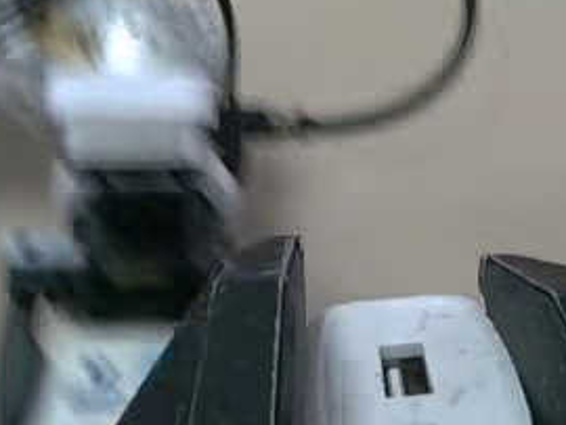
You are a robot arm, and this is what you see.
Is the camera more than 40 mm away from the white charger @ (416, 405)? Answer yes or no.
yes

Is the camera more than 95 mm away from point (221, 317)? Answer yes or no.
no

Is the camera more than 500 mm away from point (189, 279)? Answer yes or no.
no

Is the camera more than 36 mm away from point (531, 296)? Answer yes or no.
yes

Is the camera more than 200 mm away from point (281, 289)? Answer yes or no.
no

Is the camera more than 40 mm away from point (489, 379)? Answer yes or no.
yes

